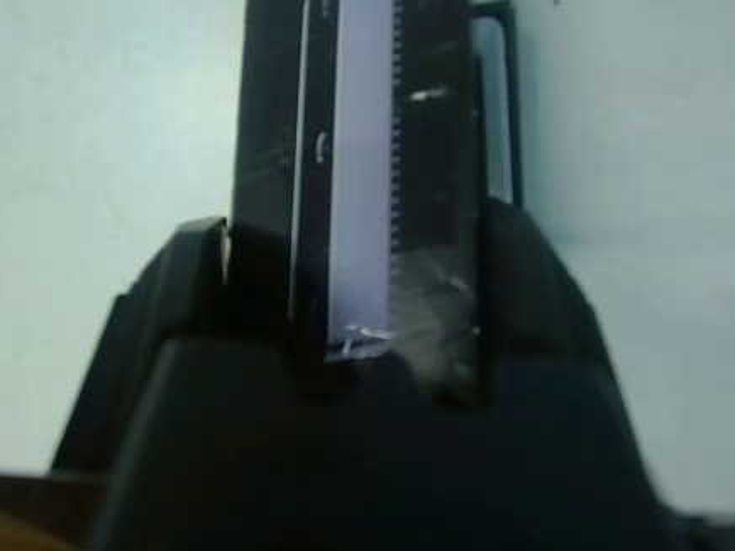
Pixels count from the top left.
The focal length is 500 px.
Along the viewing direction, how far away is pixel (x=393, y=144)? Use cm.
9.5 centimeters.
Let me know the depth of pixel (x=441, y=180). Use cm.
9.2 centimeters.
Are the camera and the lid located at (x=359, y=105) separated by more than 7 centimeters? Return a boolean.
True
